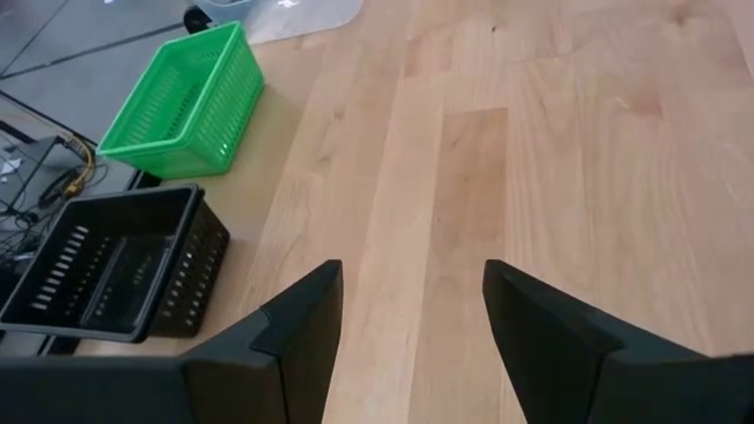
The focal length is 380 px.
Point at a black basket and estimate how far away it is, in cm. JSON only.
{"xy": [116, 284], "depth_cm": 33.0}
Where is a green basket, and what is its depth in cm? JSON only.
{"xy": [173, 111], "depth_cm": 40.9}
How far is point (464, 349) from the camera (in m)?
0.21
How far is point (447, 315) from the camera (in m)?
0.22
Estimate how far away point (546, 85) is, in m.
0.28
